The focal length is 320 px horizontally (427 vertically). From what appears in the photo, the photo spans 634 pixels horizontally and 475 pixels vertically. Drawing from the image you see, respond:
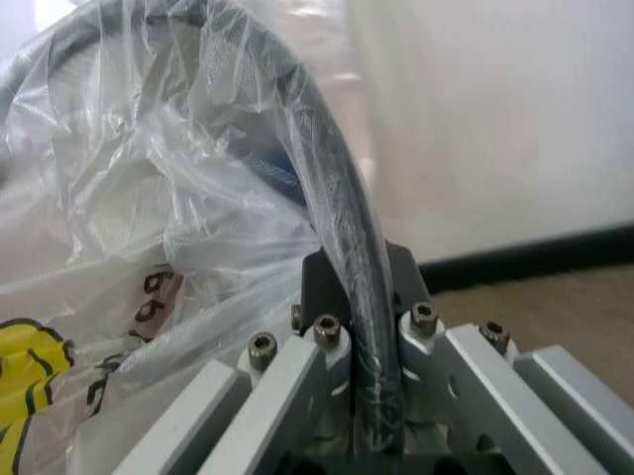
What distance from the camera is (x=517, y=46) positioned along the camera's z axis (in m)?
0.33

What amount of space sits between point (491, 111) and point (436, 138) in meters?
0.06

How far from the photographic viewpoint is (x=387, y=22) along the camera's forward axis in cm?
33.8

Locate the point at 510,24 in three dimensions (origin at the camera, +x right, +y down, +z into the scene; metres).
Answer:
(0.202, -0.165, 0.323)

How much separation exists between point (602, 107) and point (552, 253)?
15.4cm

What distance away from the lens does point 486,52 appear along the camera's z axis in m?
0.34

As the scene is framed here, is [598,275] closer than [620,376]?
No

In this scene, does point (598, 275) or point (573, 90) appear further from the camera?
point (598, 275)

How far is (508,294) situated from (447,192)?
154 millimetres

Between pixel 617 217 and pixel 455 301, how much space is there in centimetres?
21.3

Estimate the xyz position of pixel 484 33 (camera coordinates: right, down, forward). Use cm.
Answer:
(17.9, -16.2, 33.0)

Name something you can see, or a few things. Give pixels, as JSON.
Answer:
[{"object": "plastic film", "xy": [149, 228]}]

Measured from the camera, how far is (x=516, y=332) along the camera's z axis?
426 millimetres

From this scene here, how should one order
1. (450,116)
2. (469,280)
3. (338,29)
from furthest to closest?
(469,280), (450,116), (338,29)

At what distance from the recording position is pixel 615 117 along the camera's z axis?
0.35m

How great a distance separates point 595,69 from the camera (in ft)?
1.09

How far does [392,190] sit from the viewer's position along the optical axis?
43.3 cm

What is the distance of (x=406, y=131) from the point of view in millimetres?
391
